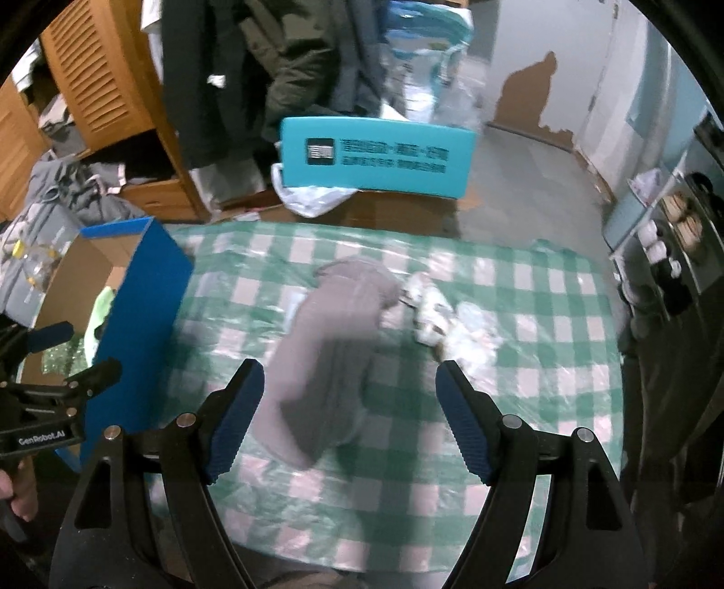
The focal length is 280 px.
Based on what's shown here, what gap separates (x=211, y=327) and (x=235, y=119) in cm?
43.2

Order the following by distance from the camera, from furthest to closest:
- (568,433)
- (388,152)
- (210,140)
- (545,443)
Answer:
1. (210,140)
2. (388,152)
3. (568,433)
4. (545,443)

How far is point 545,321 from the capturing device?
298 mm

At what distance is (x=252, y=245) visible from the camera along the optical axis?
35.6 cm

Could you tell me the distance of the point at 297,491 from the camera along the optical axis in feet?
0.73

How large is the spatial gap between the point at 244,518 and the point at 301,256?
1.043 feet

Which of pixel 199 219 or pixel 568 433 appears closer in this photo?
pixel 568 433

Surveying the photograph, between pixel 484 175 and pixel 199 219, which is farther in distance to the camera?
pixel 484 175

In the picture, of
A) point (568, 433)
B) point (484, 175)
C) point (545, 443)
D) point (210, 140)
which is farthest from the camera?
point (484, 175)

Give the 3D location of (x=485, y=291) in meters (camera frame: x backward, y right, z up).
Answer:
(-0.323, 0.170, 0.002)

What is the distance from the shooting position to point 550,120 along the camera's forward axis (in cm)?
104.6

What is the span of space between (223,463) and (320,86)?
50.7 cm

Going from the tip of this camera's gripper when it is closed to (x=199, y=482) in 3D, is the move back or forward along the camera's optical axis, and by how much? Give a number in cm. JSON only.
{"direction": "back", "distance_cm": 8.0}

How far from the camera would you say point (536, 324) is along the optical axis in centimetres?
29.9

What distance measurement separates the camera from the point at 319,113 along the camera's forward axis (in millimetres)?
433

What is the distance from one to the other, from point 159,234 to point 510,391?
0.45 m

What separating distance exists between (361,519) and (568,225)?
1205mm

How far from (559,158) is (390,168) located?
4.567ft

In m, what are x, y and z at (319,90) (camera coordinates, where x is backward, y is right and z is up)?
(-0.387, -0.054, 0.349)

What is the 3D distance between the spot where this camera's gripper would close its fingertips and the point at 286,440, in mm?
126

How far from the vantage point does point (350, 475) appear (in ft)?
0.77

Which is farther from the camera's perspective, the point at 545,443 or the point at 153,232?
the point at 153,232

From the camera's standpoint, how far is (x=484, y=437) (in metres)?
0.07

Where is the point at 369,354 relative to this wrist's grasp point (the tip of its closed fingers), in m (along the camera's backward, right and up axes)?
(-0.114, 0.015, -0.018)

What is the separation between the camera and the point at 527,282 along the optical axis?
0.32 metres

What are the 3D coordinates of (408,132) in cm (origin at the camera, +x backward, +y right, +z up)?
(-40.5, 9.7, 26.9)

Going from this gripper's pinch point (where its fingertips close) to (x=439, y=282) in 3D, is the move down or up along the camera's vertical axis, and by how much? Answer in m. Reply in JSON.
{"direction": "up", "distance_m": 0.050}
